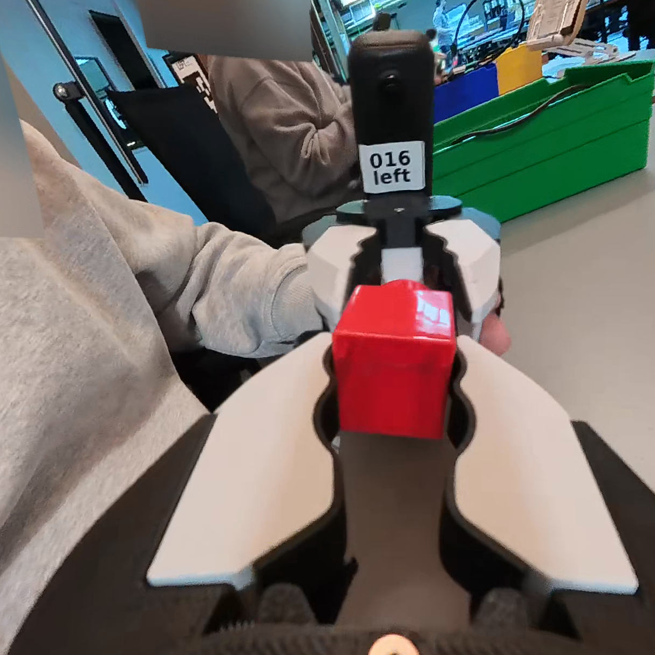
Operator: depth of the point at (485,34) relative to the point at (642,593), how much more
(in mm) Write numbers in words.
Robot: Four thousand eight hundred six millimetres
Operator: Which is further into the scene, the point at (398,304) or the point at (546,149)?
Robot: The point at (546,149)
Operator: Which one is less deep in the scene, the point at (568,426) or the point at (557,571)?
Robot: The point at (557,571)
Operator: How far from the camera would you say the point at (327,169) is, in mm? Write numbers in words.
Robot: One thousand ninety millimetres
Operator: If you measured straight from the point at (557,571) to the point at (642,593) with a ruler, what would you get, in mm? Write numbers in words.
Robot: Twelve millimetres
